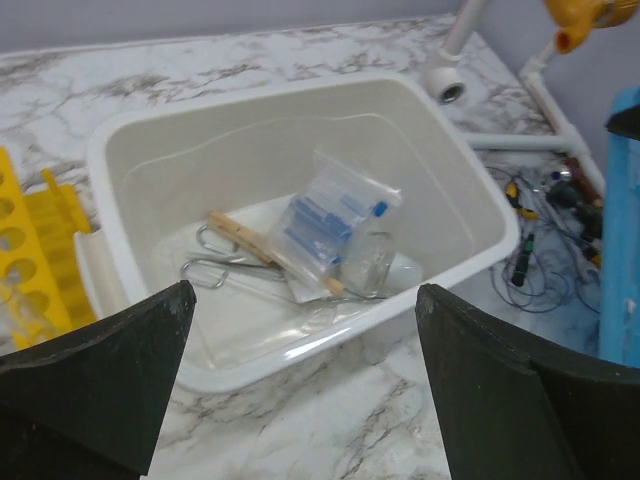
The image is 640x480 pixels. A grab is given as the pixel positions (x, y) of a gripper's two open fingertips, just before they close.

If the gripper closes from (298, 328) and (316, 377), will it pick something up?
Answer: Yes

